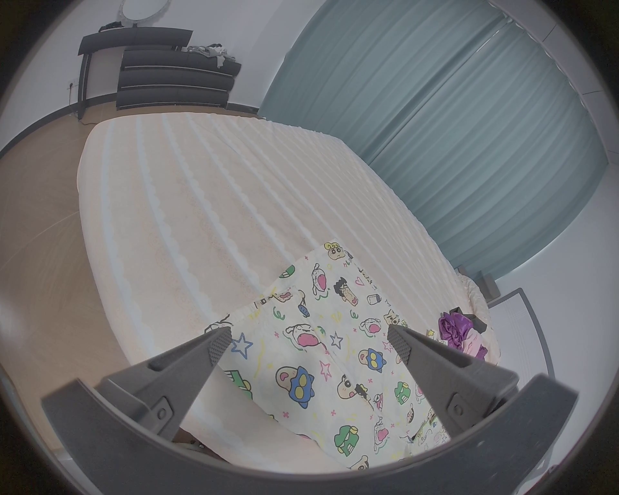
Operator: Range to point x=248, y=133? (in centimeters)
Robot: 46.4 centimeters
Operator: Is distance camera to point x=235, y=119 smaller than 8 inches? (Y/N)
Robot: N
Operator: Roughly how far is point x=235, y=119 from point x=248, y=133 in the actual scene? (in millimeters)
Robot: 120 millimeters
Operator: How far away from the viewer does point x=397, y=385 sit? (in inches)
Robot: 9.5 inches
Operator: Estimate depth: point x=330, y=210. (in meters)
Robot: 0.449 meters
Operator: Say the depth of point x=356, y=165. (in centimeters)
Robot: 92.7 centimeters
